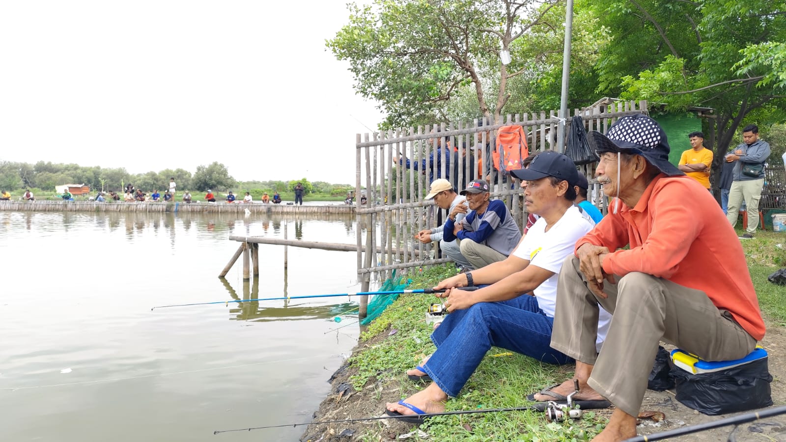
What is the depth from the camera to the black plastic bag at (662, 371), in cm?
287.3
